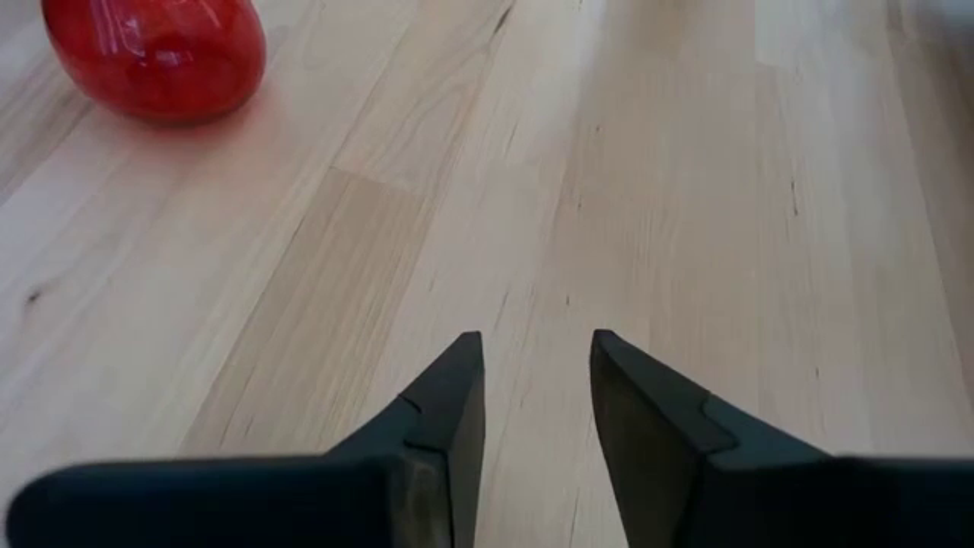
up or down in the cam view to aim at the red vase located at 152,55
Up.
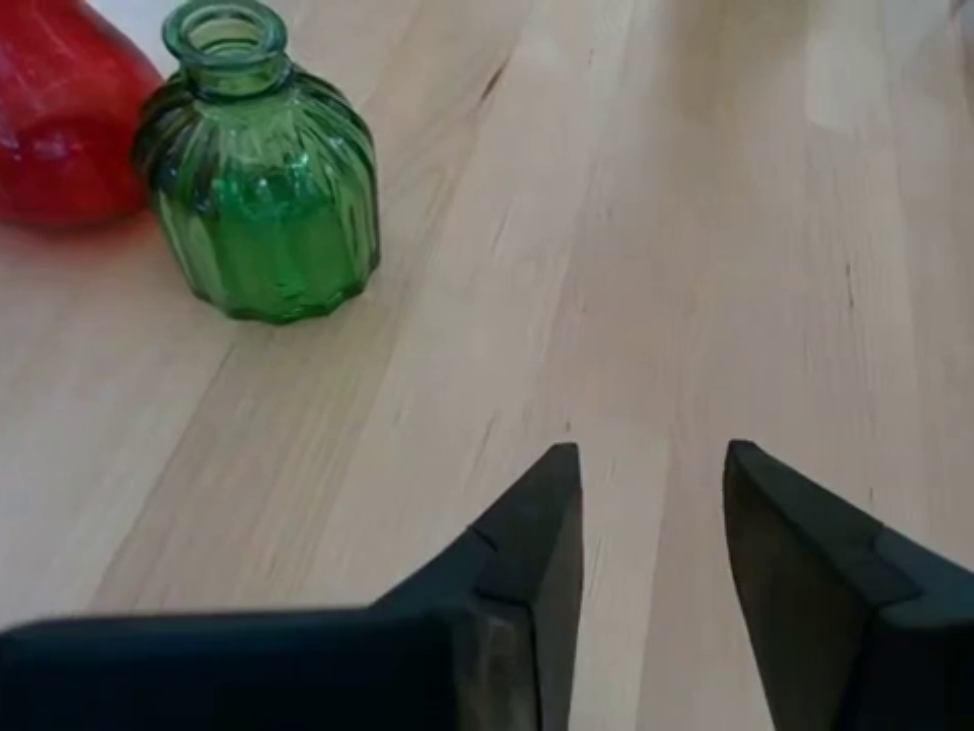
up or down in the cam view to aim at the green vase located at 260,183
Up.
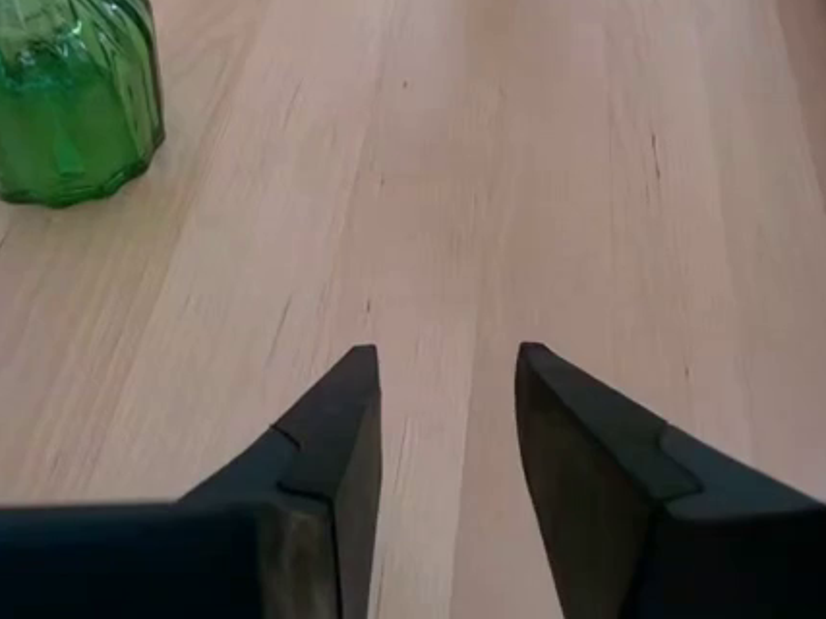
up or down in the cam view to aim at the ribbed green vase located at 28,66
Up.
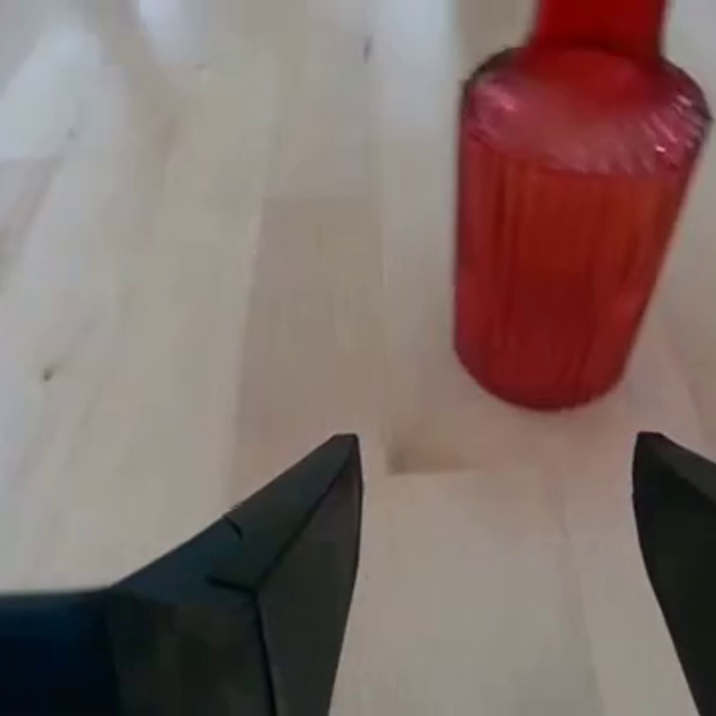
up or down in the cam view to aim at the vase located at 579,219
Up.
